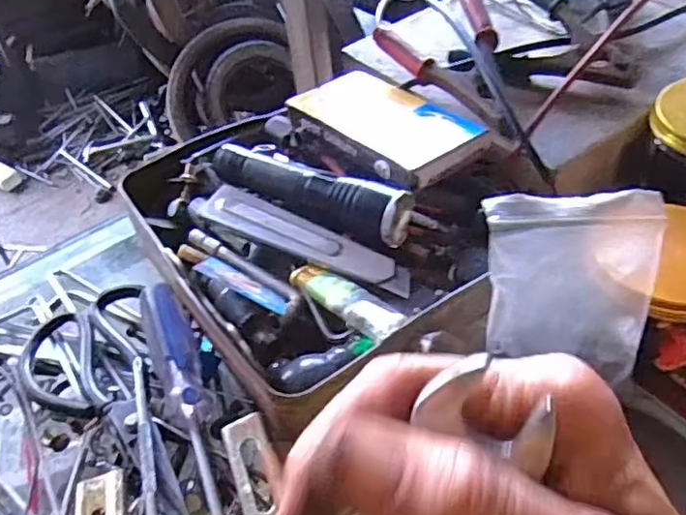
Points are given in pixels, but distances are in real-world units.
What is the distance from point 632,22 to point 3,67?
8.260 feet

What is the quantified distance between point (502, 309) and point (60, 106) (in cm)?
251.8

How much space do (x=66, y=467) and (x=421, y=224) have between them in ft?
0.834

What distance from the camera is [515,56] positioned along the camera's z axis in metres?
0.474

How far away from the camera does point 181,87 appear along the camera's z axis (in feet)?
7.010

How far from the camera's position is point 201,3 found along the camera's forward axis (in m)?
2.471

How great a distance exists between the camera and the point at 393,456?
5.00 inches

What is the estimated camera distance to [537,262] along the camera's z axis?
1.095 ft

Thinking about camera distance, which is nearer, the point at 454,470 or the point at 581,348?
the point at 454,470

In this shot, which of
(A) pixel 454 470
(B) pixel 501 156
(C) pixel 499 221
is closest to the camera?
(A) pixel 454 470

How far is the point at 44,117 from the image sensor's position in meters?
2.461

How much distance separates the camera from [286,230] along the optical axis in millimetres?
406

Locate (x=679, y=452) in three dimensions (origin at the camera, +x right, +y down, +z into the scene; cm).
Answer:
(17.5, 10.1, 33.2)

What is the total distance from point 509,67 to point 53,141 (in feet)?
7.729

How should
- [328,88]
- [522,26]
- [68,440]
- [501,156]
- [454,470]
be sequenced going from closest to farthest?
1. [454,470]
2. [68,440]
3. [501,156]
4. [328,88]
5. [522,26]

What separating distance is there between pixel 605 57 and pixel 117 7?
2.144m

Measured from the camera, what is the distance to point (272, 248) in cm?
40.9

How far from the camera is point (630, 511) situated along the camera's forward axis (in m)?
0.135

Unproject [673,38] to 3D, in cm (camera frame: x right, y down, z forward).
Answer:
(26.6, -17.6, 50.4)

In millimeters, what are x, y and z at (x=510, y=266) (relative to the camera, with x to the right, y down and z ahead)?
(87, 5, 329)

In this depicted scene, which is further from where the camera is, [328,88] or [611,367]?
[328,88]

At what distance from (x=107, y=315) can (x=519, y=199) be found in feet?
0.923

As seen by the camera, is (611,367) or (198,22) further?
(198,22)
